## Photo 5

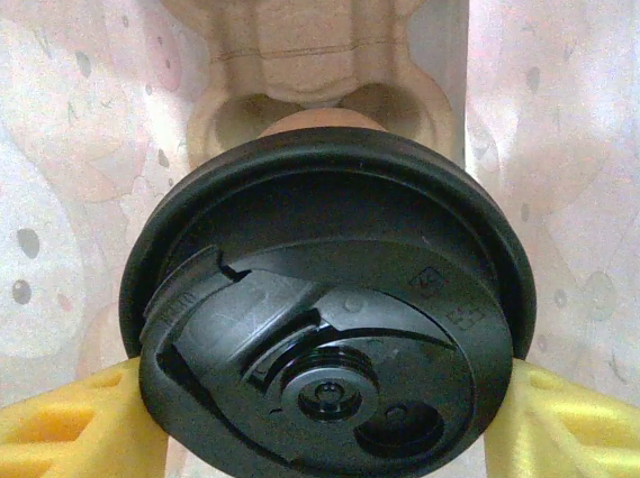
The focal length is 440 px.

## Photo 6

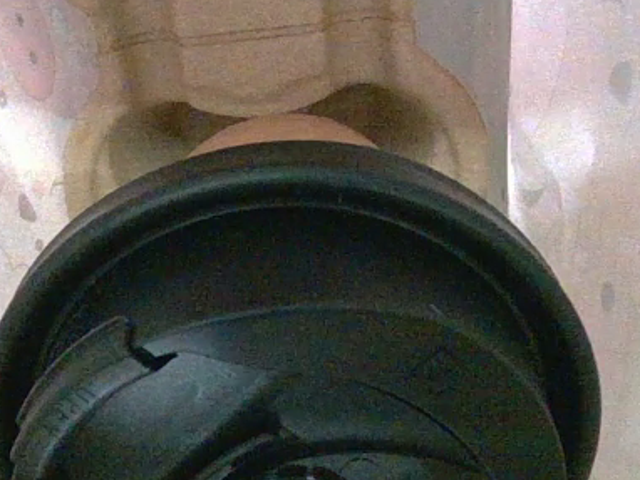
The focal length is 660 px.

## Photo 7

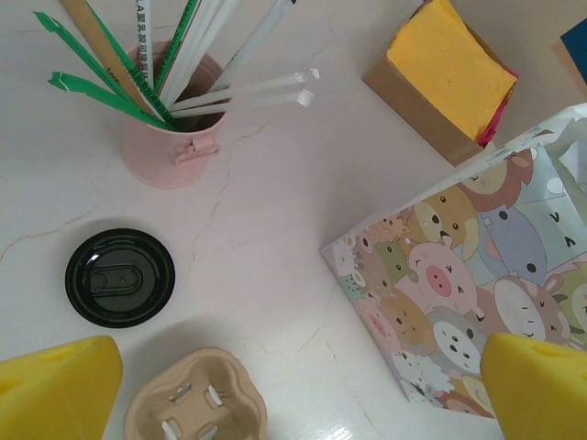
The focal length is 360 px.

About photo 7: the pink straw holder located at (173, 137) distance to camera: 11.3 inches
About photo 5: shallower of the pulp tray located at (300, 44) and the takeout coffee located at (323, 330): the takeout coffee
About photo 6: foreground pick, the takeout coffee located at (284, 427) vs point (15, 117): the takeout coffee located at (284, 427)
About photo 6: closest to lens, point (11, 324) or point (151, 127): point (11, 324)
